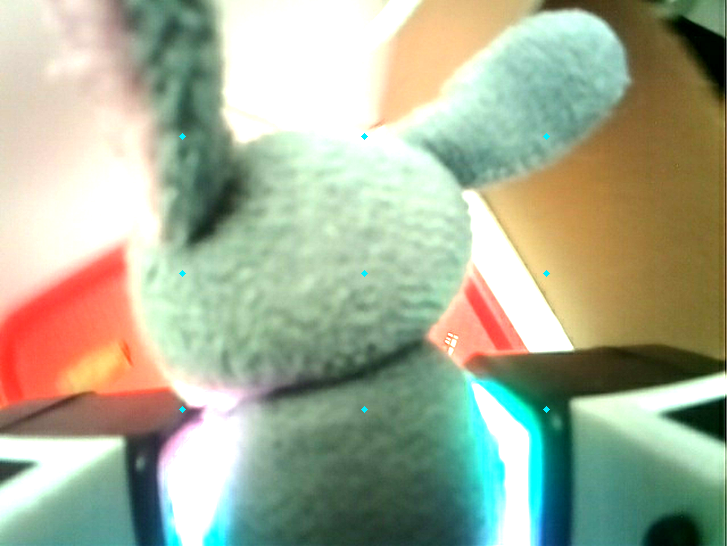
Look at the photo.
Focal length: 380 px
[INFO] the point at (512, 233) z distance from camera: 35.6 cm.
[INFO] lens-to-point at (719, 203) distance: 18.6 cm.
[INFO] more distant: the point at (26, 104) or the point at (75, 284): The point at (75, 284).
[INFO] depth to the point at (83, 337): 31.1 cm.
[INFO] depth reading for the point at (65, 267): 31.1 cm.
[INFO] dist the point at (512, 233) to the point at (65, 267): 40.6 cm.
